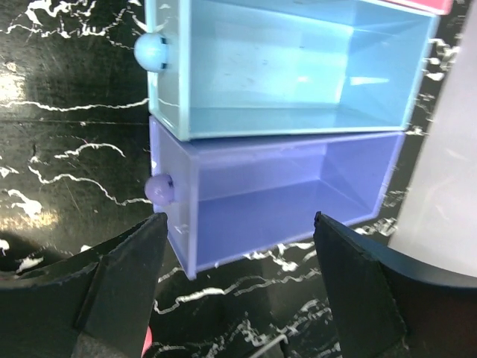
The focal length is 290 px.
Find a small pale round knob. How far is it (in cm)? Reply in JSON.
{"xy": [150, 46], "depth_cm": 14.2}
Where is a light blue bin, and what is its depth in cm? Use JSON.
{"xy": [237, 67], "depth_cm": 20.9}
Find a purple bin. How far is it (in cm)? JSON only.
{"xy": [237, 197], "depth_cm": 24.7}
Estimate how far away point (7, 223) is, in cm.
17.9
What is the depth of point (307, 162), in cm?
27.5
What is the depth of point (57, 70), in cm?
16.3
